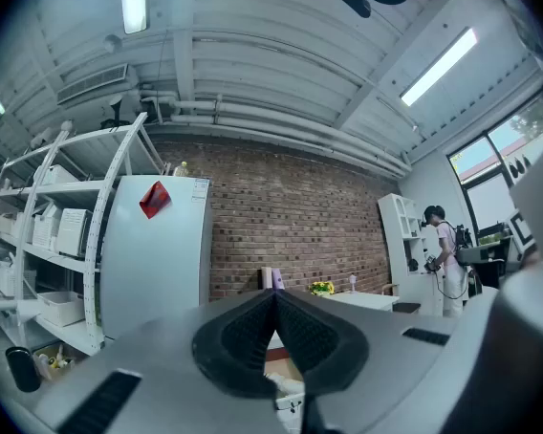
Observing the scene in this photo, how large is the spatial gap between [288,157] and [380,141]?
2034mm

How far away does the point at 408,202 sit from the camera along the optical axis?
2105 millimetres

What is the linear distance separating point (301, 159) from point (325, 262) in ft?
4.711

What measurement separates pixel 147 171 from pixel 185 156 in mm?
495

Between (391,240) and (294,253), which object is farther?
(391,240)

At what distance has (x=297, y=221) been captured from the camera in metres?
1.606

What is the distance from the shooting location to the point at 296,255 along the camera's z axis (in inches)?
57.84

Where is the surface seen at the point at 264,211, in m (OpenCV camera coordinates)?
(-0.077, -0.056, 1.536)

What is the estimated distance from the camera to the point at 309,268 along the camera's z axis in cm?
145.9

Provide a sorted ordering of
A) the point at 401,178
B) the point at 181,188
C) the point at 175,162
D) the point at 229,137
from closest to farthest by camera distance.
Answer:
the point at 181,188, the point at 175,162, the point at 229,137, the point at 401,178

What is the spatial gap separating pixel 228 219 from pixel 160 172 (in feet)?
2.908

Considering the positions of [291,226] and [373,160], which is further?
[373,160]

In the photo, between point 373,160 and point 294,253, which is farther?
point 373,160

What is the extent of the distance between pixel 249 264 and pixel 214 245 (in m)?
0.376

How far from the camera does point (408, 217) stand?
1.919 metres

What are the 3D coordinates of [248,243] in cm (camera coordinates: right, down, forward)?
(-22.7, 25.6, 137.7)

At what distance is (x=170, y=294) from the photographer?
21.42 inches

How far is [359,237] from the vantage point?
1795 millimetres

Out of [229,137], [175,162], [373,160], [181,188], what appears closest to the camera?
[181,188]

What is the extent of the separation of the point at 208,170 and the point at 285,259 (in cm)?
128.5

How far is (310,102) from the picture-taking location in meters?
1.688

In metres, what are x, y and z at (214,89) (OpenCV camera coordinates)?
(-0.754, -1.671, 1.452)

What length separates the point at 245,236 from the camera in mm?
1393
